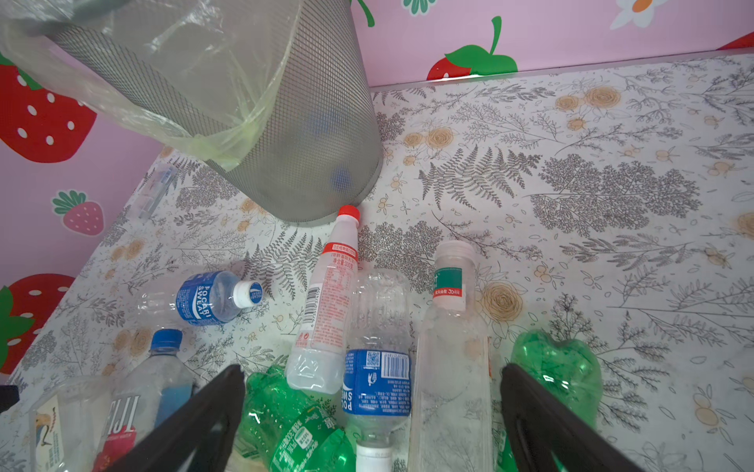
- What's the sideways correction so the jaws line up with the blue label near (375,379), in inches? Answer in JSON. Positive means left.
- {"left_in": -0.2}
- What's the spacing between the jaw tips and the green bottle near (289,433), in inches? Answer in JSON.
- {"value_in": 7.3}
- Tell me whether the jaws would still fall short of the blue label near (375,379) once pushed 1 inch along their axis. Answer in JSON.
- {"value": true}
